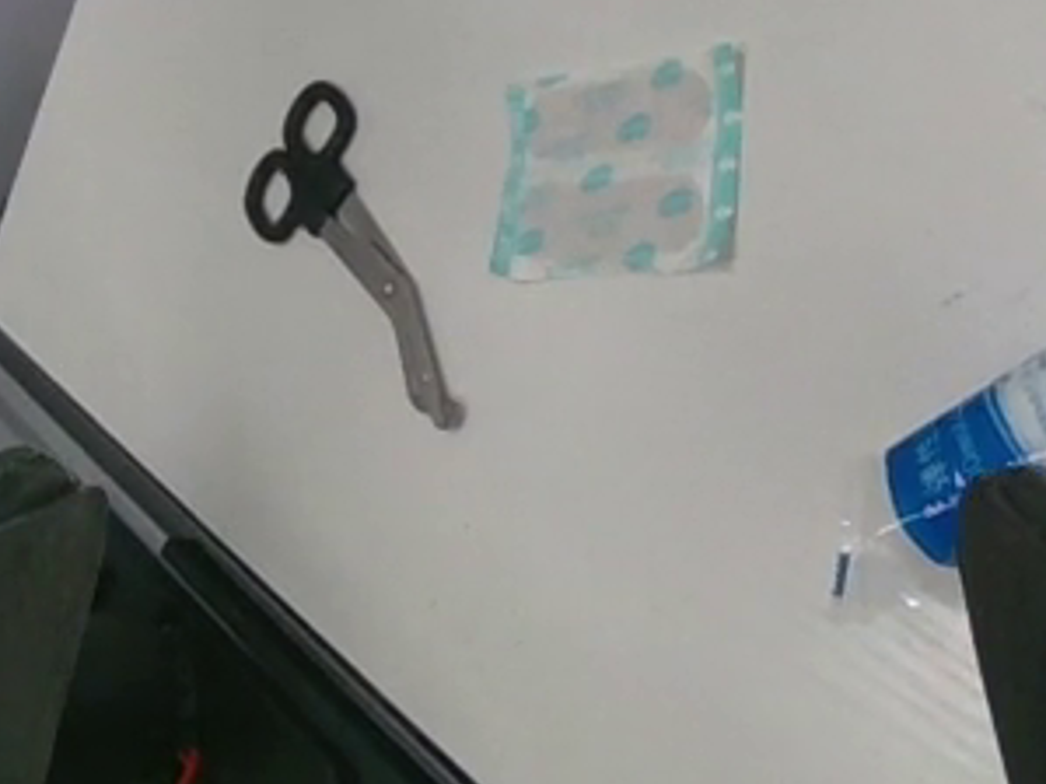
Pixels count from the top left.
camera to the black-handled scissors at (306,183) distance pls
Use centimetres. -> 54.6 centimetres
